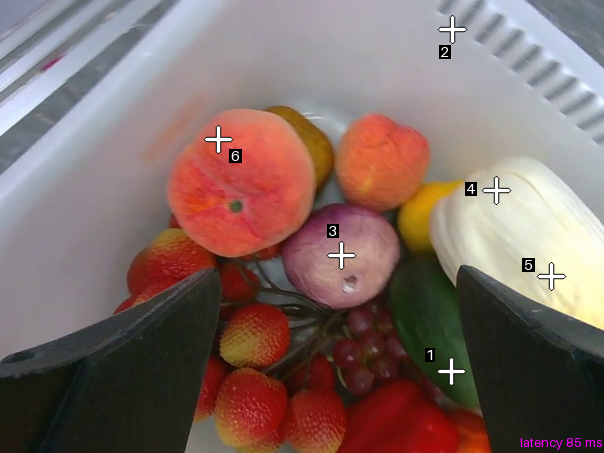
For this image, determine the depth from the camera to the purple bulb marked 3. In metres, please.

0.240

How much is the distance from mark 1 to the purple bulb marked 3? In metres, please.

0.090

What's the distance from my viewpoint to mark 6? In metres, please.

0.197

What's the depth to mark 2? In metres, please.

0.196

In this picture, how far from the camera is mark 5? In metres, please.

0.172

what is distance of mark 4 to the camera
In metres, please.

0.182

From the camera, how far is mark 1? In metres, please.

0.220

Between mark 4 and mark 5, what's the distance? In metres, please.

0.046

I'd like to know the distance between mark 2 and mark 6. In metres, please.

0.128

